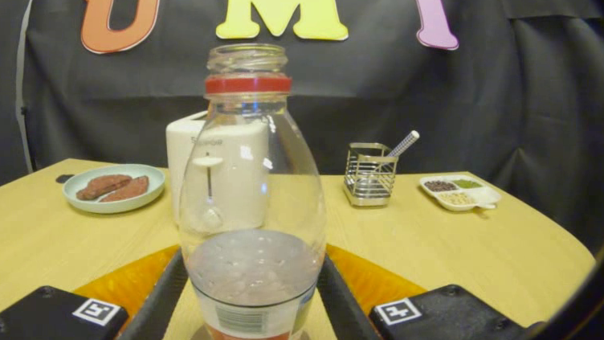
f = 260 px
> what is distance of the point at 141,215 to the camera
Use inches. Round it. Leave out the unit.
14
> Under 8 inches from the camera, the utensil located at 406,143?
No.
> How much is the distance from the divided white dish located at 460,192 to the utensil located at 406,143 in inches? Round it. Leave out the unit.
8
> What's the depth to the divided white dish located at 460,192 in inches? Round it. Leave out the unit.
18
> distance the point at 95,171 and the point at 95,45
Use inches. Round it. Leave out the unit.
20
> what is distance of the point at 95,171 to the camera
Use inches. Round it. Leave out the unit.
17
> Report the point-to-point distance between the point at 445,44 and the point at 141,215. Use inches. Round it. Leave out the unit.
35
